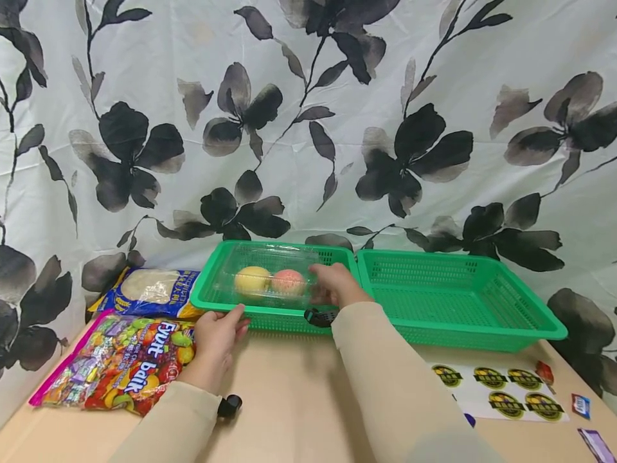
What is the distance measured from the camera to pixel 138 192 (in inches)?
25.17

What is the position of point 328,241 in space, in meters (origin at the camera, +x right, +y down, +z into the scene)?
(0.051, 0.030, 0.787)

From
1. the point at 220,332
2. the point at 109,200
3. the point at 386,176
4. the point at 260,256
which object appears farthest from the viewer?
the point at 260,256

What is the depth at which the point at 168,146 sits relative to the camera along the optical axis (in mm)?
603

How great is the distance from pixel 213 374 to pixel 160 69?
58.8cm

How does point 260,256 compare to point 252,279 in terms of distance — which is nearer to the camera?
point 252,279

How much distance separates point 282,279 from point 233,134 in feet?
1.12

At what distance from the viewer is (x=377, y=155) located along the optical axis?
64.5cm

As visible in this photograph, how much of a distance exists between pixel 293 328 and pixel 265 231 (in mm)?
280

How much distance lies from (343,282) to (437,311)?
1.150ft

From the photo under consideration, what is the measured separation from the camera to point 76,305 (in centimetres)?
57.1

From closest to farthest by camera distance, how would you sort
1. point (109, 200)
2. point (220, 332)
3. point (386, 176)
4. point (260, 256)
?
1. point (220, 332)
2. point (109, 200)
3. point (386, 176)
4. point (260, 256)

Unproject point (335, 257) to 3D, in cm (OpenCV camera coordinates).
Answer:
(6.8, 7.4, 78.5)

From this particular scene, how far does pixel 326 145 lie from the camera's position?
2.099ft

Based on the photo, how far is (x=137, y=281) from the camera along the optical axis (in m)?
0.69

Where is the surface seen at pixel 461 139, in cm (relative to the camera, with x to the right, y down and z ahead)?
(30.0, -20.3, 63.5)

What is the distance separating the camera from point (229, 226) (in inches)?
29.52

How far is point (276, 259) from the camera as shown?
789 millimetres

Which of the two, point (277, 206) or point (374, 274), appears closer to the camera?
point (277, 206)

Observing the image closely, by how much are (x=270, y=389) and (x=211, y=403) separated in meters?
0.14

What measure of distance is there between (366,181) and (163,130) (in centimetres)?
44.6

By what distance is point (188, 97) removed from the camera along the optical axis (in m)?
0.56

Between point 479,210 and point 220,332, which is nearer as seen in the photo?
point 220,332
